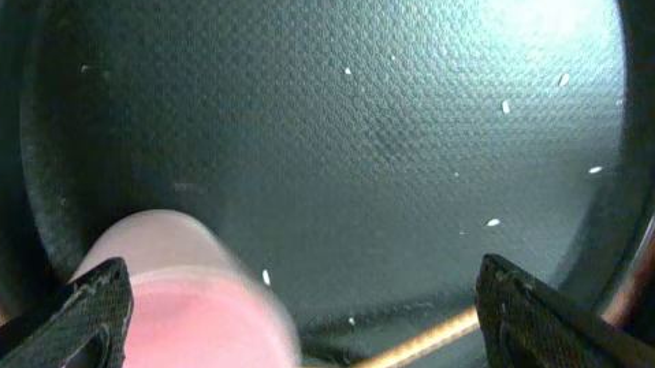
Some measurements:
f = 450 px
**Question:** How big is the sideways gap from the hand to the pink cup at (211, 323), and which way in mm?
**Answer:** 28 millimetres left

